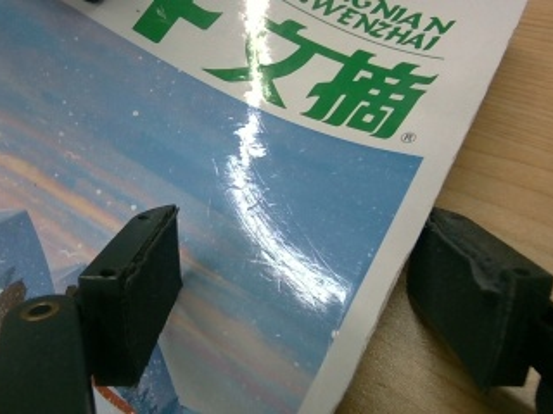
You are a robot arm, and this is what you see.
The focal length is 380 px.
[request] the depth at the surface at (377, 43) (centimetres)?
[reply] 11.2 centimetres
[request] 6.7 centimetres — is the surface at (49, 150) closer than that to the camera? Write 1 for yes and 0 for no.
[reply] 0
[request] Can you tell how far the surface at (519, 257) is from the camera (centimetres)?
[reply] 6.9 centimetres
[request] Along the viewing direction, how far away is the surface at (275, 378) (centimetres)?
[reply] 8.1 centimetres
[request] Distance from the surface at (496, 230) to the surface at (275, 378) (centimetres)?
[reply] 7.5 centimetres
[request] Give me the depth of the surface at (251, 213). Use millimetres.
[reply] 95 millimetres
